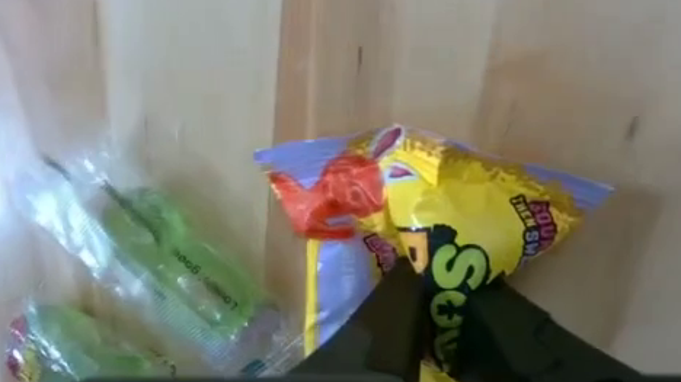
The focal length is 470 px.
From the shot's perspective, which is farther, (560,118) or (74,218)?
(74,218)

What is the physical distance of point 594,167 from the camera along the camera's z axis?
0.098m

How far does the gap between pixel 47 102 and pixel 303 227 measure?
7.8cm

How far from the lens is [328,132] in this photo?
112mm

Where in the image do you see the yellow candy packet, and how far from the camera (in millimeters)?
(467, 244), 86 millimeters

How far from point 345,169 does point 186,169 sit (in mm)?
47

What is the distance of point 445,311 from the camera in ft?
0.283

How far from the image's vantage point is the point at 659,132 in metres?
0.093

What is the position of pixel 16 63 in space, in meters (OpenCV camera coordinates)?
(-0.081, -0.032, 0.128)

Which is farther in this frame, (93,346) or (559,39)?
(93,346)

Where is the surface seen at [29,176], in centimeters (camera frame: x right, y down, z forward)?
(-8.4, -0.4, 13.8)

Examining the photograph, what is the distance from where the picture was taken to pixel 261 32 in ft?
0.359

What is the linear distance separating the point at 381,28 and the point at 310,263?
5.5 cm

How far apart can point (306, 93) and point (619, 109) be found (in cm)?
6.9

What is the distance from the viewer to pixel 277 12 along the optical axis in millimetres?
107

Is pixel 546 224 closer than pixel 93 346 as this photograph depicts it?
Yes

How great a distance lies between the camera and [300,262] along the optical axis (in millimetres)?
125

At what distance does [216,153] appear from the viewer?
12.1 cm
